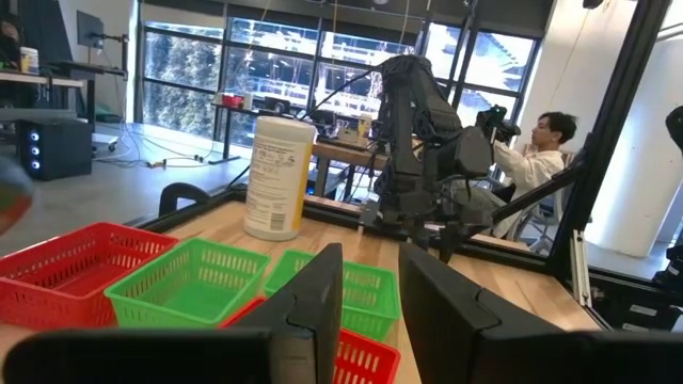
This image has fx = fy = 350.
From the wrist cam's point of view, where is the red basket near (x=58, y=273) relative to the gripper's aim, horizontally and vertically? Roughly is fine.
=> 33 centimetres left and 16 centimetres down
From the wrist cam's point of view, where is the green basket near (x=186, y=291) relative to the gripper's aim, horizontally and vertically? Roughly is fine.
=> 21 centimetres left and 20 centimetres down
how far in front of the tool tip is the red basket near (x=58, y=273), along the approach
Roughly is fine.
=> 24 centimetres
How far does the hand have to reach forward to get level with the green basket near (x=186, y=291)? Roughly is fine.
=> 27 centimetres
